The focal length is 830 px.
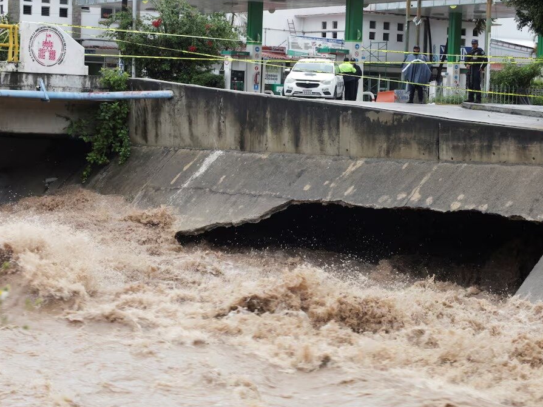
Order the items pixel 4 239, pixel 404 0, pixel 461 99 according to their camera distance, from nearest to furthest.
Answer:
pixel 4 239 → pixel 461 99 → pixel 404 0

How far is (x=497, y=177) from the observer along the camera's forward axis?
1031cm

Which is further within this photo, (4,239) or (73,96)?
(73,96)

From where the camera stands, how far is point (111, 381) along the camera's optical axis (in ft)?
21.5

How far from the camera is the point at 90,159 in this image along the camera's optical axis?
16.8 metres

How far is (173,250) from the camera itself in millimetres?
12065

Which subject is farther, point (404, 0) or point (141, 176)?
point (404, 0)

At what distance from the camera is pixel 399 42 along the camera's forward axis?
58.0 m

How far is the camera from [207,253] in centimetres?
1201

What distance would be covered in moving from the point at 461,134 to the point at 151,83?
24.6ft

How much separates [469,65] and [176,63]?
8.00 metres

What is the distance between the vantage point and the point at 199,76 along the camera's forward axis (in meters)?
22.9

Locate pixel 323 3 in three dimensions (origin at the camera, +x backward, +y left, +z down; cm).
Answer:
(-4032, -254, -971)

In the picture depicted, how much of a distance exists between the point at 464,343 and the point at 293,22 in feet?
189

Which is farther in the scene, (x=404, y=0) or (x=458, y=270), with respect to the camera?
(x=404, y=0)

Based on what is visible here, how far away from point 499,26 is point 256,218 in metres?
63.2

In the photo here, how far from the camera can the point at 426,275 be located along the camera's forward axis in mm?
10862

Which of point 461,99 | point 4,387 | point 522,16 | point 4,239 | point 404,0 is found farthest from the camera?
point 404,0

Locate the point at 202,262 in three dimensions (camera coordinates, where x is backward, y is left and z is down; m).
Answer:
(-11.34, 0.94, 0.81)

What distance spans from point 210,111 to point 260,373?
29.0 ft

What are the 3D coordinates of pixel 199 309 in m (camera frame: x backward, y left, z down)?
(-8.76, 0.76, 1.11)

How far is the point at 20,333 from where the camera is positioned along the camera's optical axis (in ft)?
25.2

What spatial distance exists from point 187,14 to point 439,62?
739 centimetres
